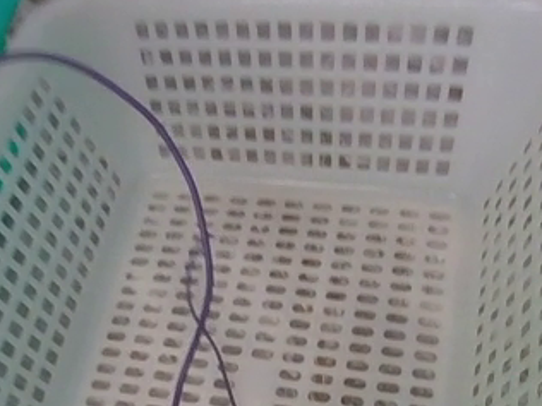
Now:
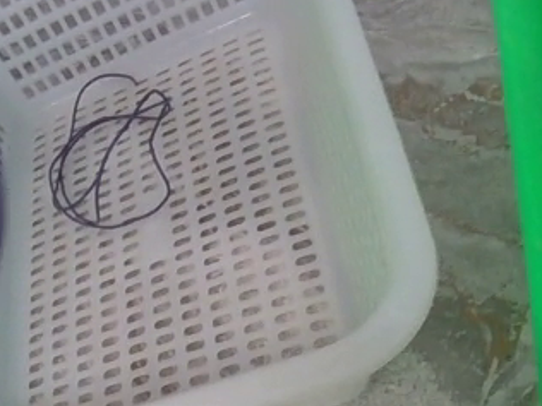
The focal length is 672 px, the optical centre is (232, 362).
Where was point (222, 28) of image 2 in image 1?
[407, 191]
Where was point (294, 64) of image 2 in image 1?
[474, 291]
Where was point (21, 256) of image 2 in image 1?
[88, 355]
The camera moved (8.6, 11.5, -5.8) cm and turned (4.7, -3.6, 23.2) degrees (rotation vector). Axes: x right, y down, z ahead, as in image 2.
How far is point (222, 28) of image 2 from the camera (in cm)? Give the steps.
Match in image 1: (407, 191)
Lens distortion: small
Without the rotation = (407, 191) rotated by (-4.7, 3.6, -23.2) degrees = (377, 182)
Shift in x = 377 − 222 = 155 px
Pixels from centre = 377 − 232 = 145 px
Depth = (focal length × move right − pixels from centre × move ahead) ÷ shift = (672 × 8.6 − 145 × (-5.8)) ÷ 155 = (5779.2 − (-841)) ÷ 155 = 6620.2 ÷ 155 = 42.7 cm
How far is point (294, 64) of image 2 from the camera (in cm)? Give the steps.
Match in image 1: (474, 291)
Lens distortion: small
Without the rotation = (474, 291) rotated by (-4.7, 3.6, -23.2) degrees = (481, 245)
Shift in x = 481 − 294 = 187 px
Pixels from centre = 481 − 232 = 249 px
Depth = (focal length × move right − pixels from centre × move ahead) ÷ shift = (672 × 8.6 − 249 × (-5.8)) ÷ 187 = (5779.2 − (-1444.2)) ÷ 187 = 7223.4 ÷ 187 = 38.6 cm
